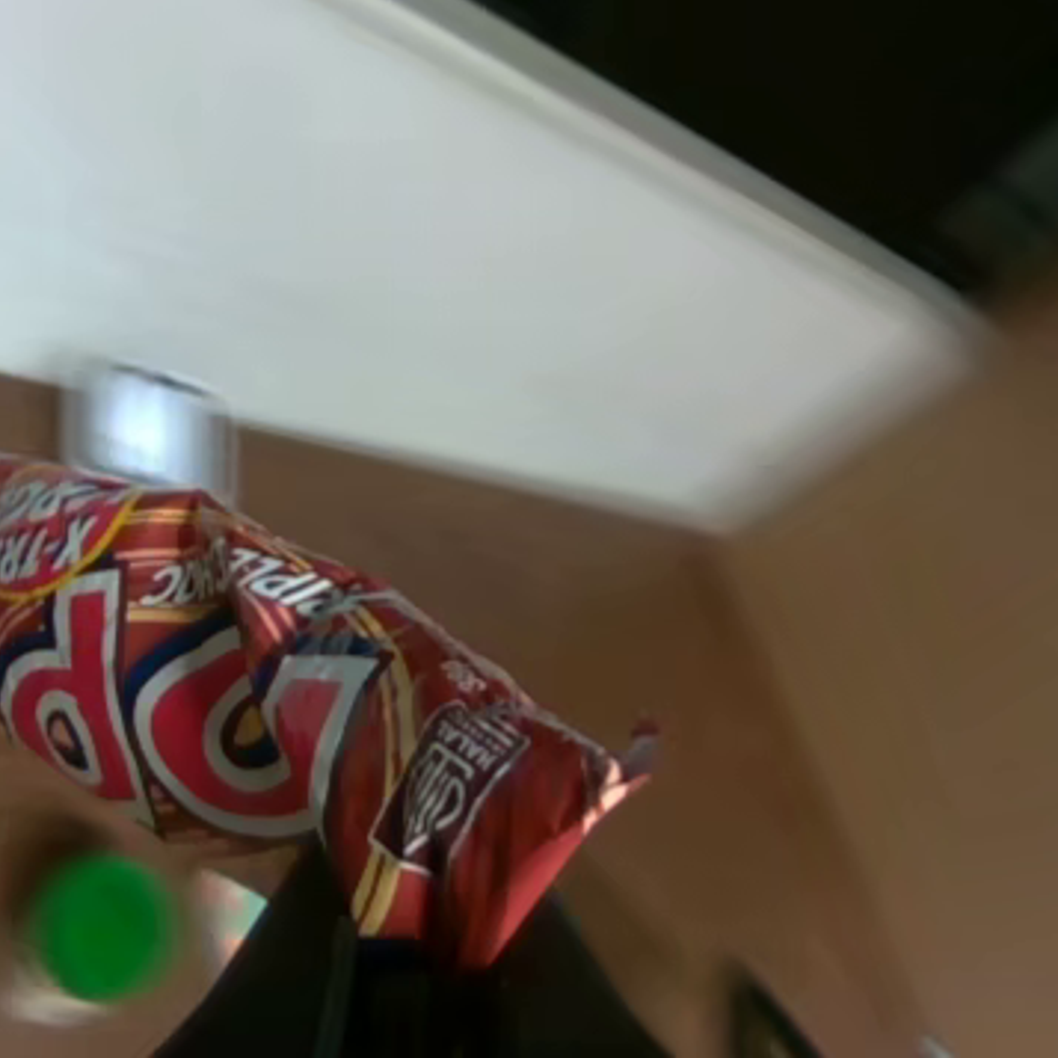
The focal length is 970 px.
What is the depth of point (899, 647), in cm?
102.1
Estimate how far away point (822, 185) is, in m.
0.936
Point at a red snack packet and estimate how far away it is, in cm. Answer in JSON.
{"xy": [197, 662], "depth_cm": 9.8}
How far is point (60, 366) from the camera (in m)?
0.732
